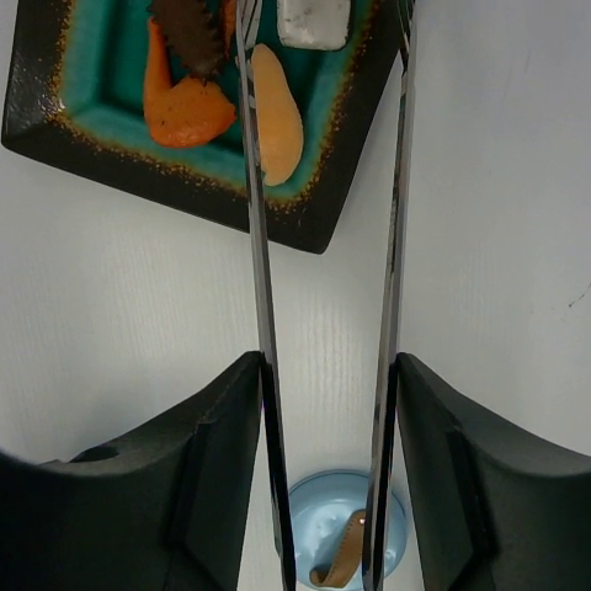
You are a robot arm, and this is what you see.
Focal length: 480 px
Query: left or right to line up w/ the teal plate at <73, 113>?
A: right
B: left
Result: B
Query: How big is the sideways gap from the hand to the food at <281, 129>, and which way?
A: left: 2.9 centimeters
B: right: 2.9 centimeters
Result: A
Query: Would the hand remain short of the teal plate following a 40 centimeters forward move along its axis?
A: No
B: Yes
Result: A
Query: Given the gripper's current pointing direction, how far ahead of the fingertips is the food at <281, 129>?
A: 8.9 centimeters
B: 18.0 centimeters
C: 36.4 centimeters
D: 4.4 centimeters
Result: B
